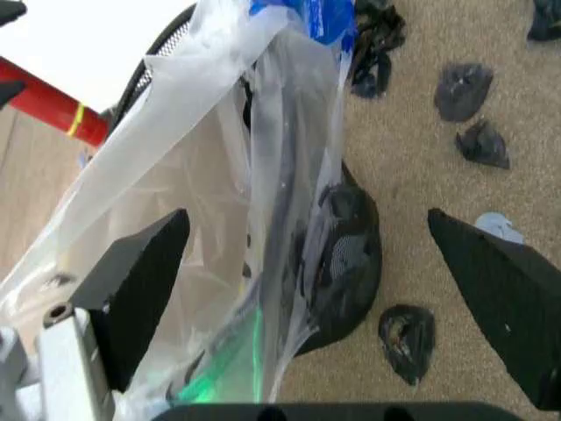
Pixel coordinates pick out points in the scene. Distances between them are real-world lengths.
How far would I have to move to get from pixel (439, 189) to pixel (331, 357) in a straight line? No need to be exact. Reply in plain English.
Just about 216 millimeters.
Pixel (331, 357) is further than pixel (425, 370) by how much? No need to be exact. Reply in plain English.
Pixel (331, 357) sits 65 millimeters further back.
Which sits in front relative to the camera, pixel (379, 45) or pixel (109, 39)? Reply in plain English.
Closer: pixel (379, 45)
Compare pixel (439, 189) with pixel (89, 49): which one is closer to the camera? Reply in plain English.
Pixel (439, 189) is nearer.
